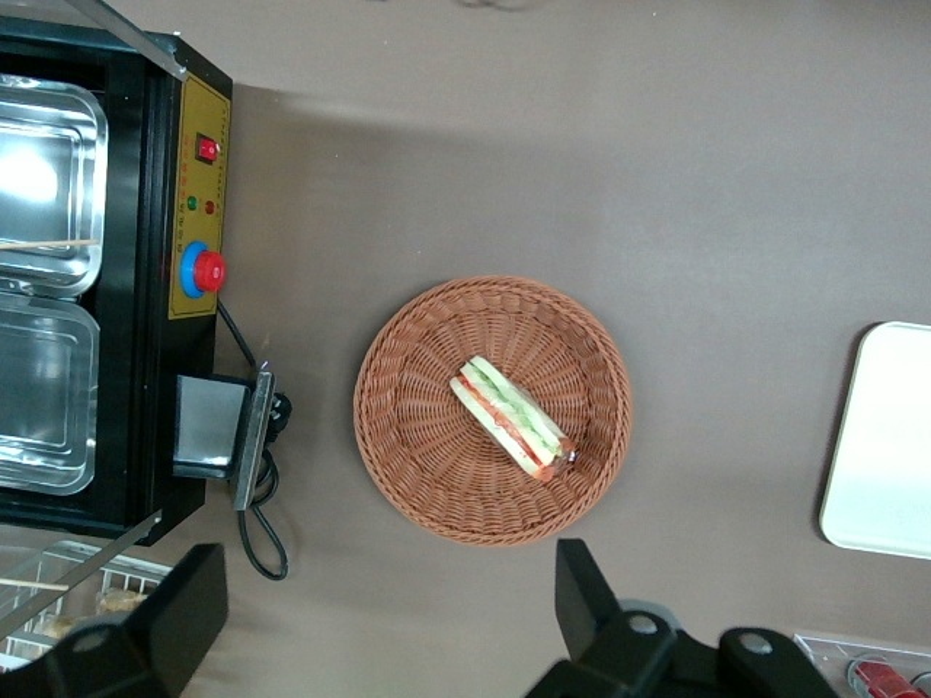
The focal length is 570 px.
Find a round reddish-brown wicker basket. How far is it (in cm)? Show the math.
Position in the image: (422, 436)
Edge pixels: (354, 410), (632, 410)
Size in the image = 632 - 354 = 278 px
Physical size ≈ 29.2 cm
Distance = focal length × physical size / size in the image = 570 × 29.2 / 278 = 59.9 cm
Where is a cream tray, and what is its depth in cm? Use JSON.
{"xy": [880, 436], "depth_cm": 63.1}
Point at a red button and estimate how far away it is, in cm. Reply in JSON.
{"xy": [208, 150], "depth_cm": 56.4}
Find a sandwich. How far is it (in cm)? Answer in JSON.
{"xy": [511, 419], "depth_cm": 55.7}
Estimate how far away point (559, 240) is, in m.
0.621
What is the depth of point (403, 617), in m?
0.686
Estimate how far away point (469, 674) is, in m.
0.692
